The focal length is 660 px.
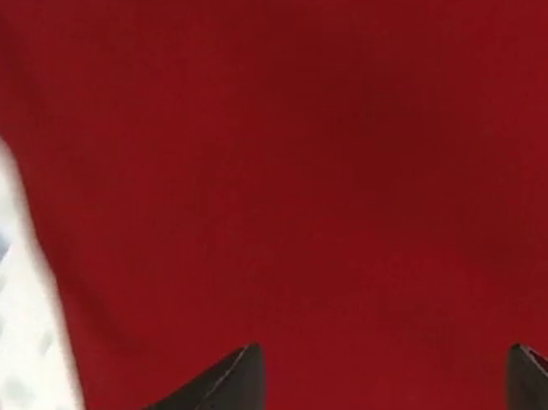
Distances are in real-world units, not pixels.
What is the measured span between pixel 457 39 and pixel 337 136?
56mm

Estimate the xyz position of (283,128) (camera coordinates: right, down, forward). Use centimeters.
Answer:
(0.4, -2.8, 25.6)

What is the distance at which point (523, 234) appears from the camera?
24.2 cm

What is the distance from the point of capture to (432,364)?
26.5 cm

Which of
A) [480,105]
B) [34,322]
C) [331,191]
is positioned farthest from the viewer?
[34,322]

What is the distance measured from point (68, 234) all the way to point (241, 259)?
7.2 centimetres

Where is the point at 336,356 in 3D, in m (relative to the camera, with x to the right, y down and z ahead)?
(0.026, 0.064, 0.275)

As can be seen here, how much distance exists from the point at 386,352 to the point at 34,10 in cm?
18.7

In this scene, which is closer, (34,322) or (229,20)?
(229,20)

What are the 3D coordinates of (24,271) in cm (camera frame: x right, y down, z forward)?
(-10.5, 2.9, 29.7)

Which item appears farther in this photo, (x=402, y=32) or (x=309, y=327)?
(x=309, y=327)

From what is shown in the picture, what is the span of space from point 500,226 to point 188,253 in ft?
0.416

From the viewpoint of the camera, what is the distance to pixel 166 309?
0.286 m

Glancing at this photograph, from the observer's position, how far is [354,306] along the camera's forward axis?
0.267m

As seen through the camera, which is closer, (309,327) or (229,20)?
(229,20)

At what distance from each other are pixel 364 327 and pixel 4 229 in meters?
0.155

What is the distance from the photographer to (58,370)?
308 mm

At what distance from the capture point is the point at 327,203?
25.9 centimetres

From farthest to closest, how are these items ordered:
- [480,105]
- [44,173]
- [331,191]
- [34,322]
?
[34,322]
[44,173]
[331,191]
[480,105]

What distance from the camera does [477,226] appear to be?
246 mm

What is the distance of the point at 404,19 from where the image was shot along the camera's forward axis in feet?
0.766

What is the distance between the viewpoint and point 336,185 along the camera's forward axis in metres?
0.256

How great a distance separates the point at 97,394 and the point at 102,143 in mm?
114
